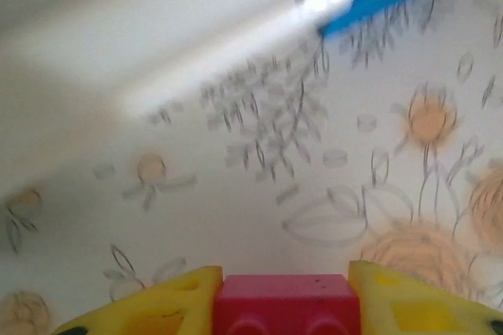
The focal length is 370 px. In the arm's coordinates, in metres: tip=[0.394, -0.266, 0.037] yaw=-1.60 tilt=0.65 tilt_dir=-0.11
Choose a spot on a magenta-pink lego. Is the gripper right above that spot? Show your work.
Magenta-pink lego: pixel (287, 330)
Where the gripper would land: (287, 283)
Offset right in the image ≈ -0.002 m
Offset up in the image ≈ -0.006 m
Image right, in the arm's axes = (cos(yaw), sin(yaw)) = (cos(-1.60), sin(-1.60)) = (-0.029, -1.000)
Image up, in the arm's axes = (-sin(yaw), cos(yaw)) = (1.000, -0.029)
Move = offset right × image right + offset up × image up = -0.002 × (-0.029, -1.000) + (-0.006) × (1.000, -0.029) = (-0.006, 0.002) m
Target = tip + move = (0.394, -0.266) + (-0.006, 0.002) = (0.388, -0.264) m
Distance to move = √((-0.006)² + 0.002²) = 0.006 m
Lined up (within 0.02 m)? 0.006 < 0.02, so yes
